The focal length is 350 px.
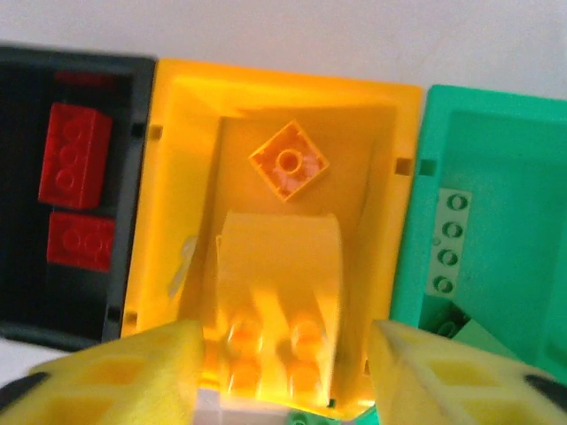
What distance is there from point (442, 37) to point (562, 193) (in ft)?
0.39

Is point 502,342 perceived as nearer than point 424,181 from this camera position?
No

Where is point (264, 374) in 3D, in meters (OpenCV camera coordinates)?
(-0.006, 0.060, 0.128)

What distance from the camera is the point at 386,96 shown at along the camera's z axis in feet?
0.48

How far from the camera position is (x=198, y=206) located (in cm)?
20.7

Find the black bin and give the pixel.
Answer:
(133,88)

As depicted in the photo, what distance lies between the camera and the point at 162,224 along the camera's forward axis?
0.17 meters

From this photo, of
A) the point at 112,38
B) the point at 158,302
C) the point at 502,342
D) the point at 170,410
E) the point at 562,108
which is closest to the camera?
the point at 170,410

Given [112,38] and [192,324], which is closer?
[192,324]

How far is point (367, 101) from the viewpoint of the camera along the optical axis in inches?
5.86

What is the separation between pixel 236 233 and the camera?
0.14 metres

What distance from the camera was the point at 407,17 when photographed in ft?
0.71

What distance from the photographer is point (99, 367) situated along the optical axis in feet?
0.23

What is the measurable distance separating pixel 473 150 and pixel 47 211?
284mm

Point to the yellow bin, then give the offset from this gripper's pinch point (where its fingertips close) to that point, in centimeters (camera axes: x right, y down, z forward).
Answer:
(177, 160), offset (-5.3, -5.9, 7.8)

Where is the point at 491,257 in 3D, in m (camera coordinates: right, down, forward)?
(0.130, 0.028, 0.214)

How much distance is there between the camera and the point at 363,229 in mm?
195

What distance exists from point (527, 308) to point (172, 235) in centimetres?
21.6

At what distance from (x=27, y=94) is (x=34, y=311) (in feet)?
0.47
